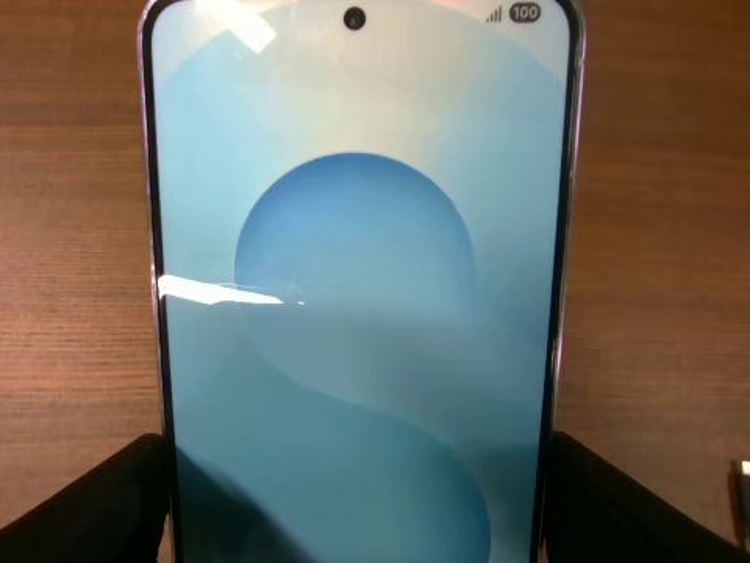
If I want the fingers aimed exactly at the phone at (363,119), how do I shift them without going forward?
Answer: Needs 2 millimeters to the right and 60 millimeters up to point at the phone.
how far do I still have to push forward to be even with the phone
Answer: Approx. 14 millimeters.
